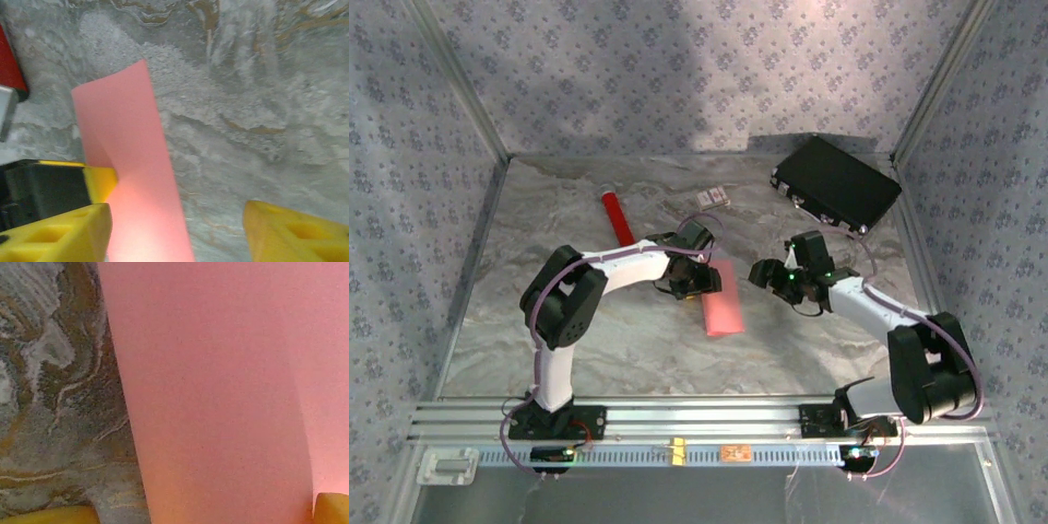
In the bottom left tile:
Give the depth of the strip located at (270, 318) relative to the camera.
8.3 cm
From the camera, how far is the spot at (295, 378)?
9.1 cm
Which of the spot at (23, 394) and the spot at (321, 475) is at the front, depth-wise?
The spot at (23, 394)
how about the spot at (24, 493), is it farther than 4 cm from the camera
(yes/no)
Yes
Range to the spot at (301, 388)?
9.3 cm
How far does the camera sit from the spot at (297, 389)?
9.2 cm
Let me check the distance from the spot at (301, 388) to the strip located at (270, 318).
1.9 cm
